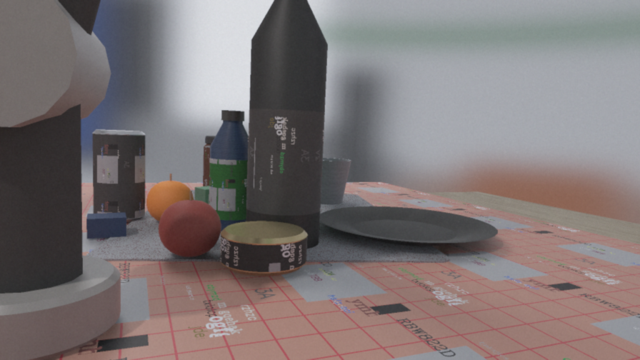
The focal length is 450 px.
**What's the 3D distance the bottle located at (229, 169) to the point at (305, 43)?**
18.8 centimeters

**Depth estimate for the can located at (263, 248), please.**
40.2 centimeters

**For the point at (310, 25) and the bottle located at (229, 169), which is farther from the camera?**
The bottle located at (229, 169)

**How far apart are the can located at (263, 248) and the plate located at (408, 225) in real space, point to point?**
30.5 centimeters

**Depth of the plate located at (408, 225) from the viewer?**
64.9 centimeters

**I need the depth offset of the point at (598, 268) relative to the point at (78, 276), please.**
20.2 centimeters

**Say whether the point at (368, 332) sits closer to the lens than the point at (305, 43) does.**
Yes

